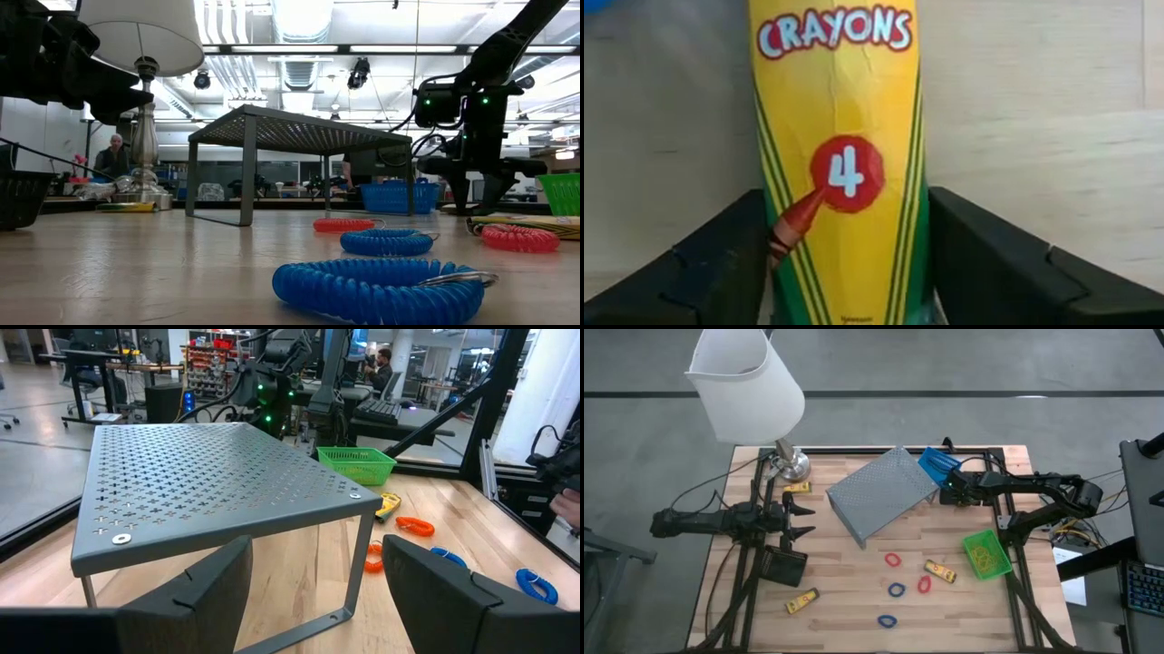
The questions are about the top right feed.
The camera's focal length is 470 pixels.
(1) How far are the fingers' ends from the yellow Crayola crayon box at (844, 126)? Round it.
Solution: 0.03 metres.
